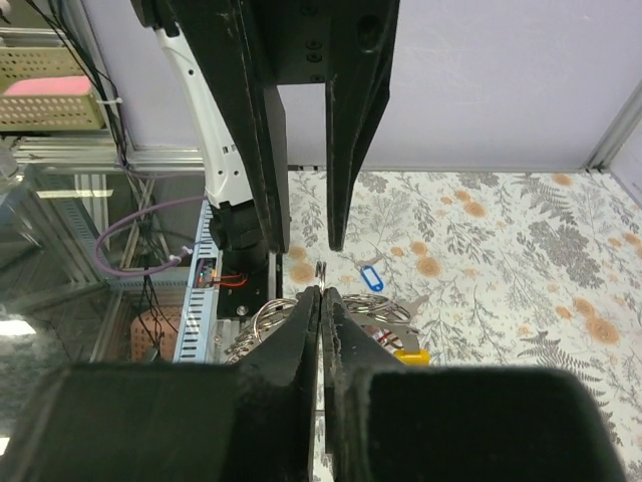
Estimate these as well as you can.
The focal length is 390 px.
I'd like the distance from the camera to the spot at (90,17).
60.0 cm

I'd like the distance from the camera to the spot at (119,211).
69.2 cm

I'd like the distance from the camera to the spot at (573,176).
82.0 cm

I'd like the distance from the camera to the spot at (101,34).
61.9 cm

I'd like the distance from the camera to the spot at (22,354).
49.0 cm

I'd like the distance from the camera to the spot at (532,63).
71.4 cm

